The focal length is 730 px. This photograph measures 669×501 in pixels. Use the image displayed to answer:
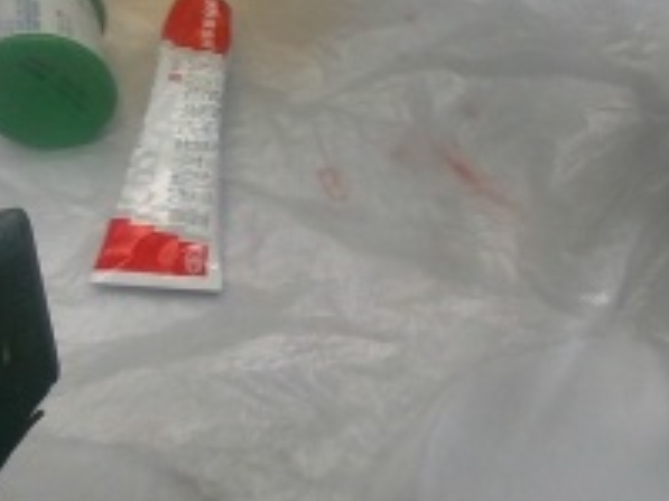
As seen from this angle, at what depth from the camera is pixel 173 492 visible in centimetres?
16.4

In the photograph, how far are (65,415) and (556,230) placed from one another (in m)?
0.153

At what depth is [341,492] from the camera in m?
0.168

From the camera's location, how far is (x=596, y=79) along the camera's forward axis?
0.931 feet

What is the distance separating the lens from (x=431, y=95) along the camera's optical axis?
0.872ft

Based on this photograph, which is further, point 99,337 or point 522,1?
point 522,1

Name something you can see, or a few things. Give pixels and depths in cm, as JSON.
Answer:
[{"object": "red-and-white tube", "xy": [166, 142], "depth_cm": 22.2}, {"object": "green-lidded jar", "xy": [42, 48], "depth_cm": 20.4}]

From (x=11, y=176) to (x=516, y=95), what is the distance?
17.4cm

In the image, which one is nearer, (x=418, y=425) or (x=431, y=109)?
(x=418, y=425)

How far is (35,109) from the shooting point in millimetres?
215

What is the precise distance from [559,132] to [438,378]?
11.7cm

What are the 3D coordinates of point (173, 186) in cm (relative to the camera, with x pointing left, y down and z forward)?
(4.6, -1.8, 21.4)

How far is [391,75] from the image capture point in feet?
0.887

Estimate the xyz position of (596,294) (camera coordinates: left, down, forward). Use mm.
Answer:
(-79, 13, 215)

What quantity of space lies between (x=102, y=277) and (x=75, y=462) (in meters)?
0.051

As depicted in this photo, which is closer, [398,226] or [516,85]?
[398,226]

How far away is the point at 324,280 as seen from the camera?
0.207 m

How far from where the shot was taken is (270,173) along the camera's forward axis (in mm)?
231
